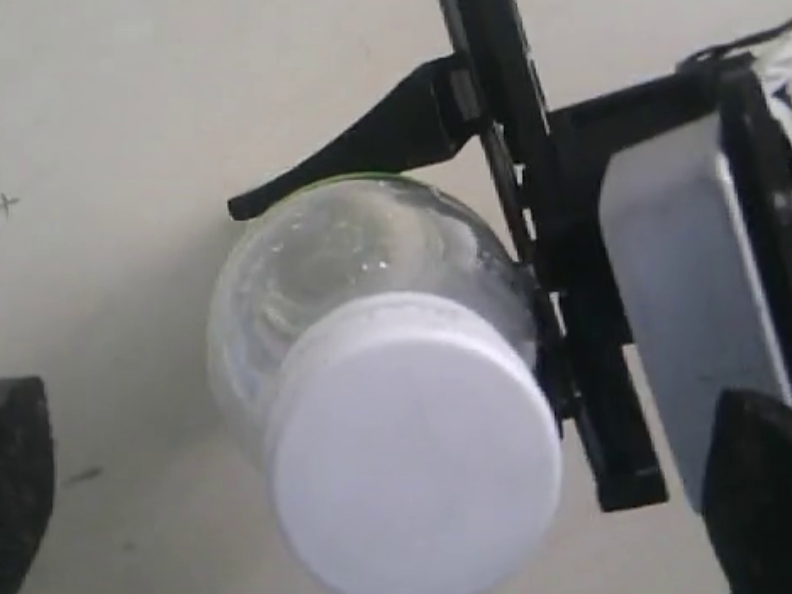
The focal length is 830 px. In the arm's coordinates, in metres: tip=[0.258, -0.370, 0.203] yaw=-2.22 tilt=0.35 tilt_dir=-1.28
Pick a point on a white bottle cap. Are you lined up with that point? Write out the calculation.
White bottle cap: at (412, 470)
Spot straight below the gripper: (393, 446)
Gap right in the image: about -0.001 m
Gap up in the image: about 0.003 m
Image right, in the arm's axes = (cos(yaw), sin(yaw)) = (cos(-2.22), sin(-2.22)) = (-0.605, -0.797)
Image up, in the arm's axes = (-sin(yaw), cos(yaw)) = (0.797, -0.605)
Move = gap right * image right + gap up * image up = -0.001 * (-0.605, -0.797) + 0.003 * (0.797, -0.605) = (0.003, -0.001) m
Target = tip + move = (0.258, -0.370) + (0.003, -0.001) = (0.261, -0.371) m
Length of the move = sqrt(0.003^2 + (-0.001)^2) = 0.003 m
Lined up (within 0.02 m)? 0.003 < 0.02, so yes
